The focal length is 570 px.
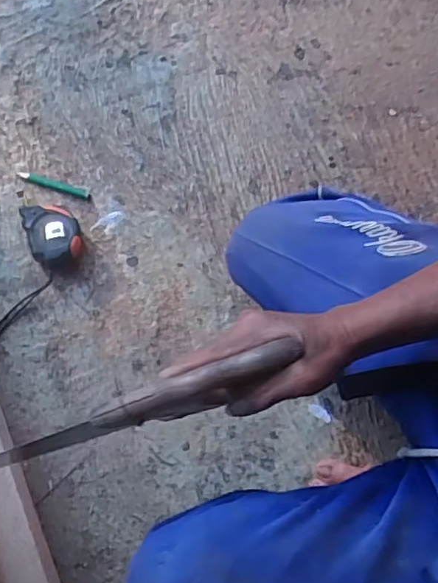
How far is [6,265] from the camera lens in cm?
75.4

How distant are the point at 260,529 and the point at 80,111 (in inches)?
25.06

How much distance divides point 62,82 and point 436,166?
0.550 meters

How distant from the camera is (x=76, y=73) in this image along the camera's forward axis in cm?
83.6

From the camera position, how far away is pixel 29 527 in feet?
1.850

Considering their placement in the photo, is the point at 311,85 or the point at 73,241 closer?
the point at 73,241

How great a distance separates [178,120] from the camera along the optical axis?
839 mm

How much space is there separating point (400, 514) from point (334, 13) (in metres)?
0.748

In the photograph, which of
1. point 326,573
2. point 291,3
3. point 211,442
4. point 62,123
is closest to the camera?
point 326,573

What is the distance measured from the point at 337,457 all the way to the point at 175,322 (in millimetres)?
265

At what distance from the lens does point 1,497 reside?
1.876ft

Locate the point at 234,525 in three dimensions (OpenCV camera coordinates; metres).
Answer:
(0.009, 0.176, 0.427)

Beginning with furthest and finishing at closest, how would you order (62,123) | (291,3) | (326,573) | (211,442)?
(291,3) > (62,123) > (211,442) > (326,573)

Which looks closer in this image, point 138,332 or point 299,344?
point 299,344

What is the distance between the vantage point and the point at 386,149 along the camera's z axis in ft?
2.817

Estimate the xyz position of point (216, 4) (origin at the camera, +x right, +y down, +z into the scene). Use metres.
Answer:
(-0.011, -0.436, 0.892)

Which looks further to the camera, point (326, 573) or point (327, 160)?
point (327, 160)

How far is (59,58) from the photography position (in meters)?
0.840

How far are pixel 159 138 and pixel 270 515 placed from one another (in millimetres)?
564

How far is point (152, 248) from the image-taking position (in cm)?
78.1

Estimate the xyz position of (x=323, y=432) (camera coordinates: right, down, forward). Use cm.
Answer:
(12.6, 18.0, 74.3)

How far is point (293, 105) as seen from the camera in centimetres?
86.1

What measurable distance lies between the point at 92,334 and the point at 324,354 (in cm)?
38.8
